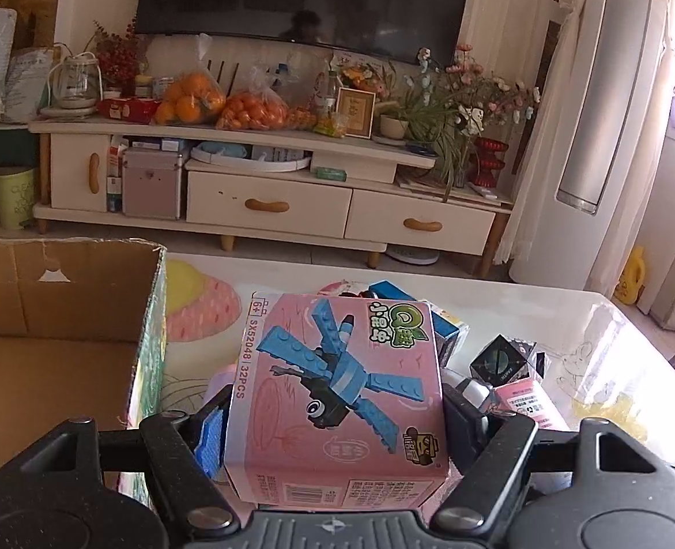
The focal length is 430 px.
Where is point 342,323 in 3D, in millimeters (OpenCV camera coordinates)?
(2, 15, 135)

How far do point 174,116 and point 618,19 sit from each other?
57.53 inches

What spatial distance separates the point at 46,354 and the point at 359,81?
4.301ft

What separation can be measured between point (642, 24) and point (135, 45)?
5.588 feet

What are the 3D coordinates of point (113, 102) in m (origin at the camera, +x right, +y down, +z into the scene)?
(-0.726, -0.577, 1.218)

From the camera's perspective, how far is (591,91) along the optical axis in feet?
3.89

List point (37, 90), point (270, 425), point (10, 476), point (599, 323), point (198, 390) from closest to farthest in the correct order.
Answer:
point (10, 476) → point (270, 425) → point (198, 390) → point (599, 323) → point (37, 90)

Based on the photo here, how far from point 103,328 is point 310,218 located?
1.05 meters

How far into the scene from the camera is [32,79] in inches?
45.49

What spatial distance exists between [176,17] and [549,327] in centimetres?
143.6

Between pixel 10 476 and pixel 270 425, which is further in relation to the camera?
pixel 270 425

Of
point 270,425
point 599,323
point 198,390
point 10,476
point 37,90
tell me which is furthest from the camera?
point 37,90

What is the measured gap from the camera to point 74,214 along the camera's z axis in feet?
4.26

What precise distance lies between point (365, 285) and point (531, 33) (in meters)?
1.41

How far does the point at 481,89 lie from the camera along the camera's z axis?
53.35 inches

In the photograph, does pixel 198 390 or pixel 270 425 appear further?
pixel 198 390

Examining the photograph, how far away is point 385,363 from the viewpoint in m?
0.13

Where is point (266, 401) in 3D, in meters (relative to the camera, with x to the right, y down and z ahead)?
(-0.020, 0.035, 0.117)

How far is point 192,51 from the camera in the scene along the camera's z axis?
1309 millimetres

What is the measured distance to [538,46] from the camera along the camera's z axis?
1.32 m

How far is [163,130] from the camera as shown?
3.922 ft

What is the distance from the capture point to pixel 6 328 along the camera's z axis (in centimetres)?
28.5

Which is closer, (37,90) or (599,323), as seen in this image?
(599,323)
